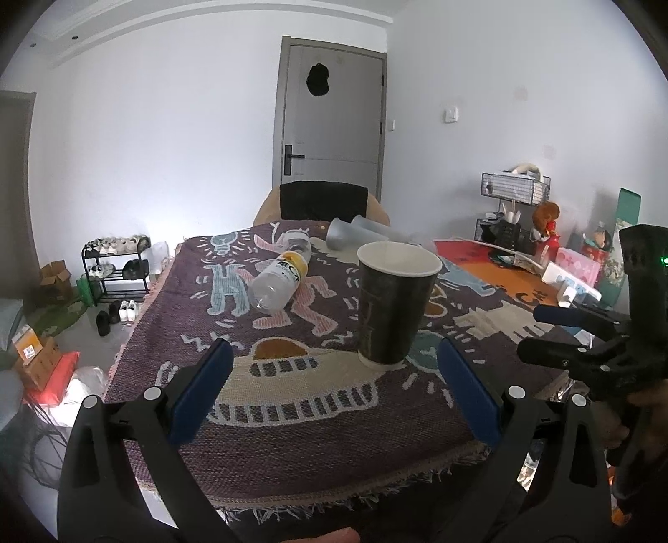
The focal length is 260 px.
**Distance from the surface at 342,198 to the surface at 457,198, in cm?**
74.0

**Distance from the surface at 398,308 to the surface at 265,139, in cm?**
185.2

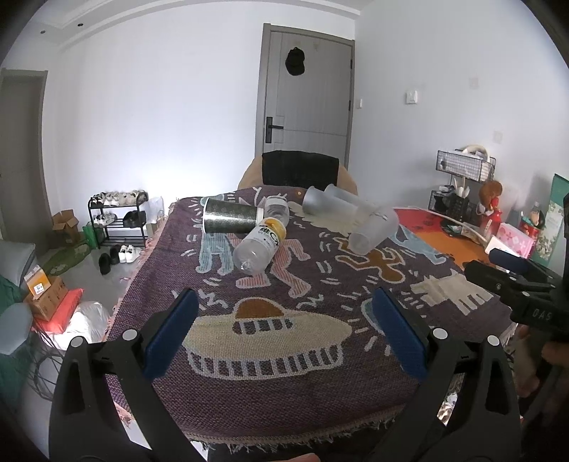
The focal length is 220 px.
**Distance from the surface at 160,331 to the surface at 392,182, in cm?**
157.9

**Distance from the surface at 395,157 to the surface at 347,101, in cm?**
87.9

